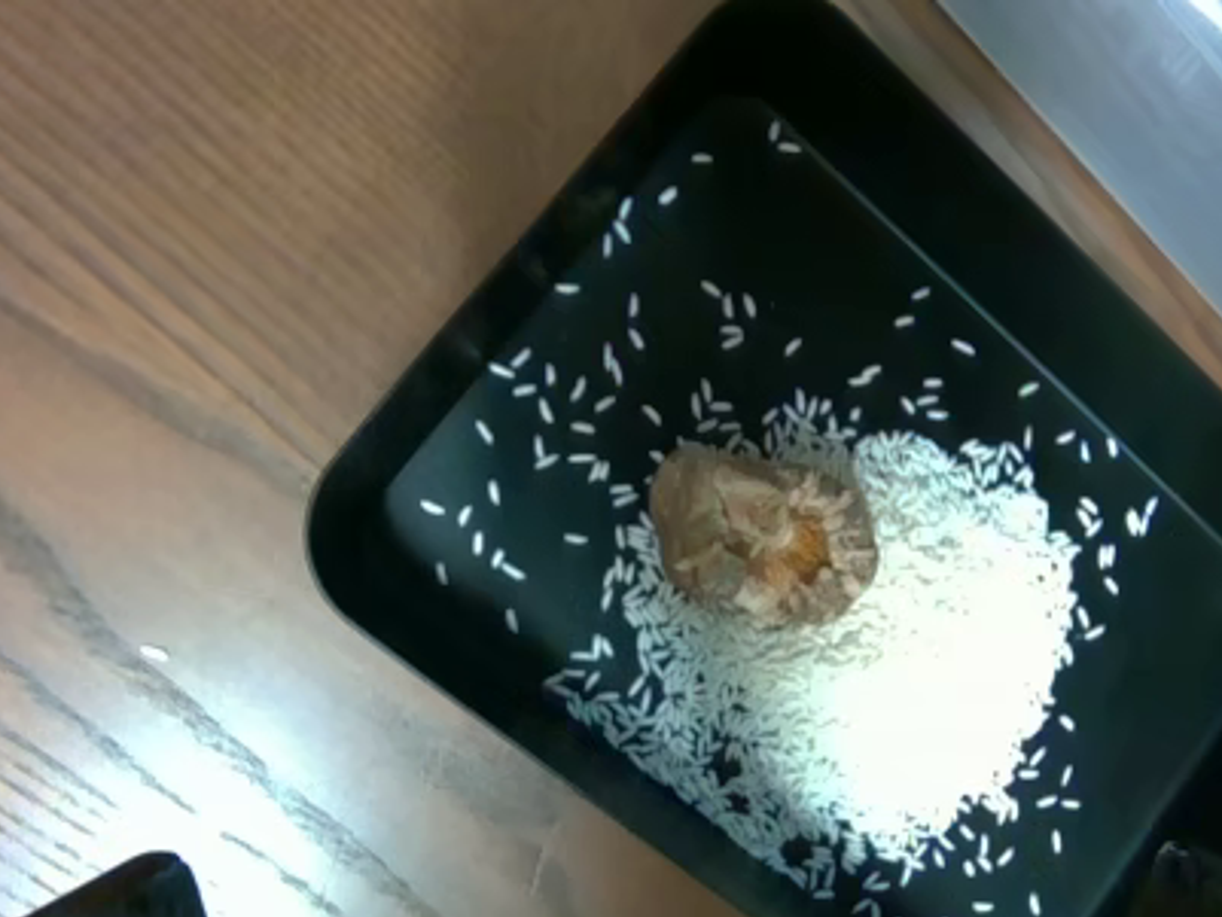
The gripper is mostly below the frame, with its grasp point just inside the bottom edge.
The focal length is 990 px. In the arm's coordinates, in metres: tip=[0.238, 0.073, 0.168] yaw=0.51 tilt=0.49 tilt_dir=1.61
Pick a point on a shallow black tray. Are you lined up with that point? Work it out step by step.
Shallow black tray: at (851, 217)
Spot straight below the gripper: (512, 662)
Error right in the picture ≈ 0.094 m
Error up in the picture ≈ 0.125 m
Picture right, in the arm's axes = (cos(yaw), sin(yaw)) = (cos(0.51), sin(0.51)) = (0.873, 0.488)
Picture up, in the arm's axes = (-sin(yaw), cos(yaw)) = (-0.488, 0.873)
Move = error right · picture right + error up · picture up = 0.094 · (0.873, 0.488) + 0.125 · (-0.488, 0.873) = (0.021, 0.155) m
New position = tip + move = (0.238, 0.073) + (0.021, 0.155) = (0.259, 0.228) m
Distance to move = √(0.021² + 0.155²) = 0.156 m
Lined up (within 0.02 m)? 0.156 ≥ 0.02, so no
